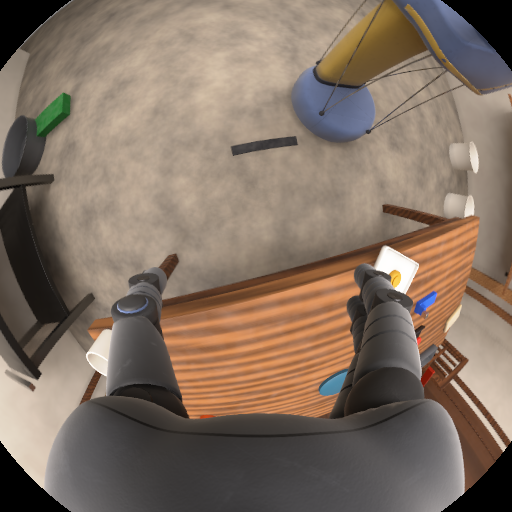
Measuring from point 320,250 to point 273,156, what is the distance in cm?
69.4

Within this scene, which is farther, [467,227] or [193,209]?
[193,209]

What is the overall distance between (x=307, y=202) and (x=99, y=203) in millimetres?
1388

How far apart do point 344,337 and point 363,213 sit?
1037mm

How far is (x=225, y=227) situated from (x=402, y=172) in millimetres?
1487

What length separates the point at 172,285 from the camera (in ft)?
3.963

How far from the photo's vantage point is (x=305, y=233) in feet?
3.967

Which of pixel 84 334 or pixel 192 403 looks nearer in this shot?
pixel 192 403

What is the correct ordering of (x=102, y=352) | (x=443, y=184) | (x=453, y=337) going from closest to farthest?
(x=102, y=352) < (x=443, y=184) < (x=453, y=337)

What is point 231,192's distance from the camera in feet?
3.481

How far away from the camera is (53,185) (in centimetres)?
79.2

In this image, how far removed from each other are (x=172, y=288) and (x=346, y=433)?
1.347 metres

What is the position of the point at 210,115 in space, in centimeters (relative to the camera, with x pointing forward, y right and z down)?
(87.9, -26.6, -82.0)

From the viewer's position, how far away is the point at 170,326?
1.350ft

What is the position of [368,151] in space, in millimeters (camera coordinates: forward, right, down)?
(1058, 809, -751)

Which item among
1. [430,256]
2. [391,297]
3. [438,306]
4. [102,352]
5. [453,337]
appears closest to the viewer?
[391,297]

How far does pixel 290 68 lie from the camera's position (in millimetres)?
800

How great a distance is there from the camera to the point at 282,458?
0.61 inches

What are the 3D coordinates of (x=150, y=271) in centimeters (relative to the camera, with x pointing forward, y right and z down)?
(13.7, -8.5, 1.2)

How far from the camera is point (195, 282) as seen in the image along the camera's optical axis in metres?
1.223

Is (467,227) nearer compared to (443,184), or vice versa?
(467,227)

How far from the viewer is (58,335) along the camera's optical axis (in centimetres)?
66.4
